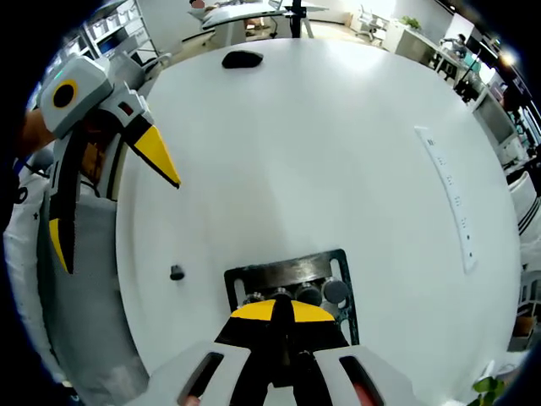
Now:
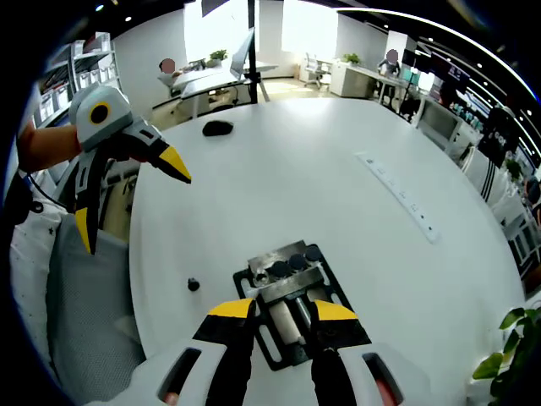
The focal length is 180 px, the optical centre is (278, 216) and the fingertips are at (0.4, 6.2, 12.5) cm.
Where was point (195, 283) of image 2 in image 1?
[179, 273]
